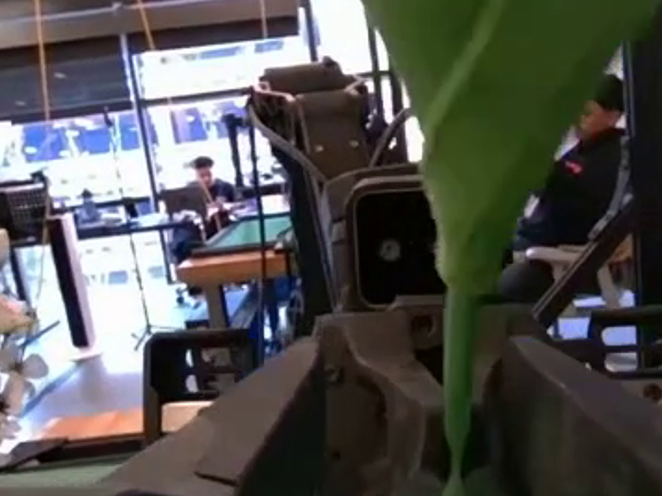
Q1. Guess how far point (93, 378) is from the lens.
A1. 11.1 feet

Q2. Depth of point (121, 73) from the viewer?
A2. 13.2 feet

Q3. Which is nearest the camera out of point (110, 227) and point (424, 344)?
A3. point (424, 344)

Q4. I'd like the distance from the camera to point (125, 296).
A4. 13.0 feet

Q5. If I'm looking through this camera, how far away is point (205, 117)?
A5. 13.0 feet

